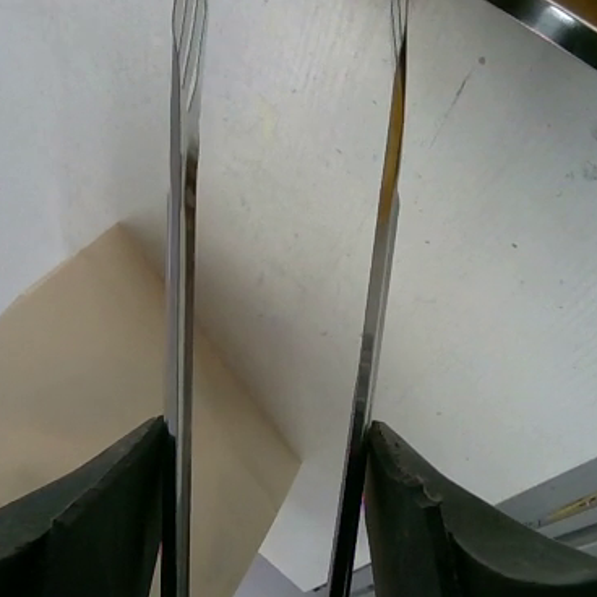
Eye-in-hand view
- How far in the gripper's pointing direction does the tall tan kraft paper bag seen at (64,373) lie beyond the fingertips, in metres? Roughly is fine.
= 0.15
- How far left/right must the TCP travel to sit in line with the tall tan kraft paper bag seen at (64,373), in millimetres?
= 129 to the left
